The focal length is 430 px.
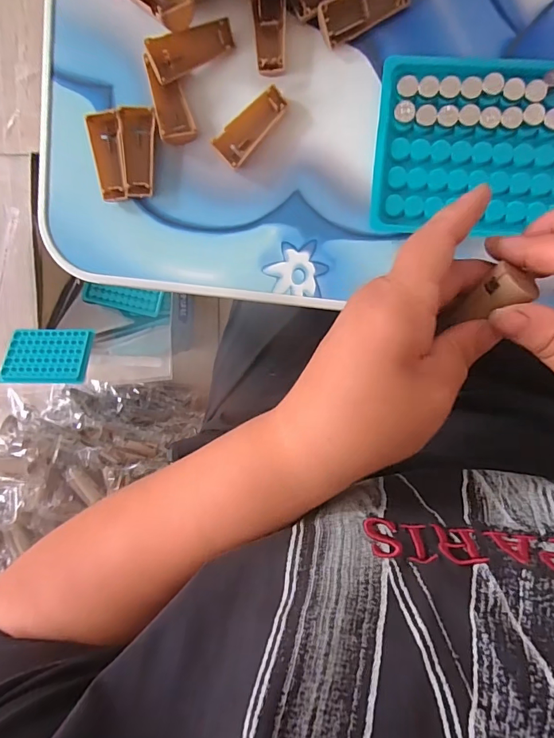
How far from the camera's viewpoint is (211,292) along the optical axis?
0.28 m

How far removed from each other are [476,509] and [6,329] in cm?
72.0

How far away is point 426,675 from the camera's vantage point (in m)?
0.14

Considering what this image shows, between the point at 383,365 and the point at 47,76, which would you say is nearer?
the point at 383,365

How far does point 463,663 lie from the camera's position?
0.462ft

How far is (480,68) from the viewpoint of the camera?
234 mm

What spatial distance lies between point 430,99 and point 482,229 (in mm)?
78

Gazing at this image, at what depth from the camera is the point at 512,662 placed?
0.14m

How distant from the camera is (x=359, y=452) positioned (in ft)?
0.59

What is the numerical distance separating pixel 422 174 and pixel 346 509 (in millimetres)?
193

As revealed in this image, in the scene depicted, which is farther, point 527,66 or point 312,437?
point 527,66

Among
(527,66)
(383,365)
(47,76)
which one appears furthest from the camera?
(47,76)

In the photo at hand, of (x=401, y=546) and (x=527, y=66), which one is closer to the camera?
(x=401, y=546)

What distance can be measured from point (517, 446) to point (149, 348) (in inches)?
21.55

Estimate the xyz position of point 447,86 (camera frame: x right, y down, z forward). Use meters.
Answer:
(0.094, -0.157, 0.236)

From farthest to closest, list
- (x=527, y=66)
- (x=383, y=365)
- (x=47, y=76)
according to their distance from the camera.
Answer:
1. (x=47, y=76)
2. (x=527, y=66)
3. (x=383, y=365)

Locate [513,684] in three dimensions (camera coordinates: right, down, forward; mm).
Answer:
(75, 100, 135)

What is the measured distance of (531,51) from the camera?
0.24 m

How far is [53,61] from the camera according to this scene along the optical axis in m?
0.26

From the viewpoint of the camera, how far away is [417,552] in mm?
172

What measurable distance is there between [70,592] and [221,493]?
0.306ft

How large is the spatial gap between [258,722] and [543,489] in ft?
0.54

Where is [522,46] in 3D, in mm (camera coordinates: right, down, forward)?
(138, -182, 240)
